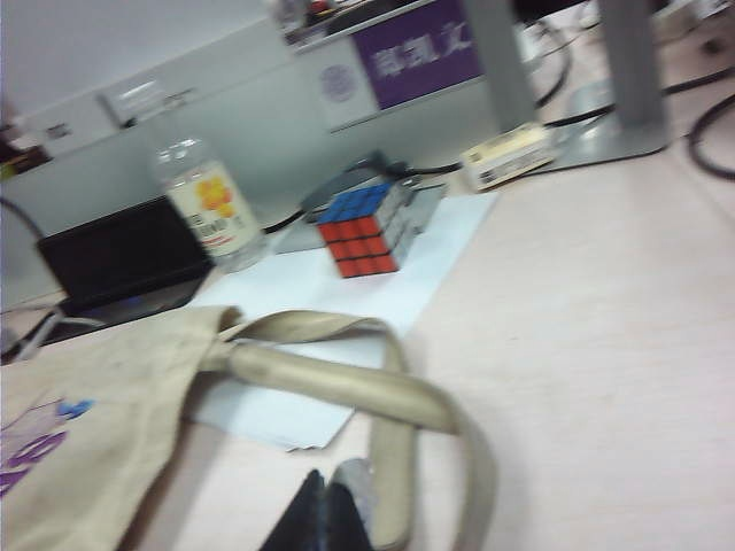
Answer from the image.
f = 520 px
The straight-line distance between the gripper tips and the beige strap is 8.1 inches.
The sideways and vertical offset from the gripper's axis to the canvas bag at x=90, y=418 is 7.6 inches to the left and 7.7 inches down.
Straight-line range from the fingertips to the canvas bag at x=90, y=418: 13.3 inches.
